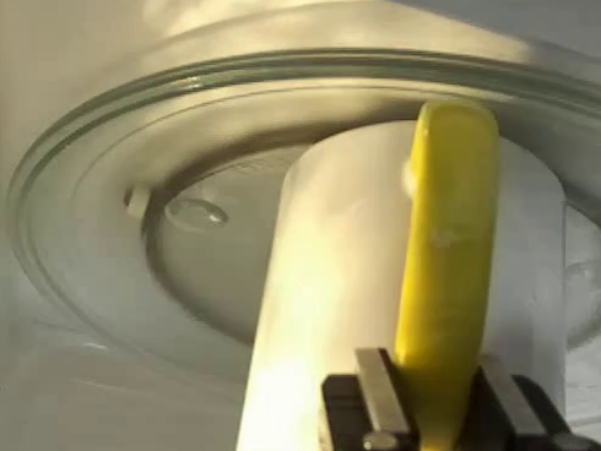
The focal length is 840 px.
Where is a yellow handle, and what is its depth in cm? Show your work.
Position in the image: (453, 221)
Edges: (403, 278), (489, 285)
Size in the image = √((489 − 403)² + (285 − 278)²) = 86 px
True size ≈ 1.6 cm
Depth = focal length × true size ÷ size in the image = 840 × 1.6 ÷ 86 = 15.6 cm
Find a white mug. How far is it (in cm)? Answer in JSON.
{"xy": [334, 270], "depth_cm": 19.4}
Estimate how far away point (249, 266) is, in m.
0.306
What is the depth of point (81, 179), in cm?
26.3
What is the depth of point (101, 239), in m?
0.300
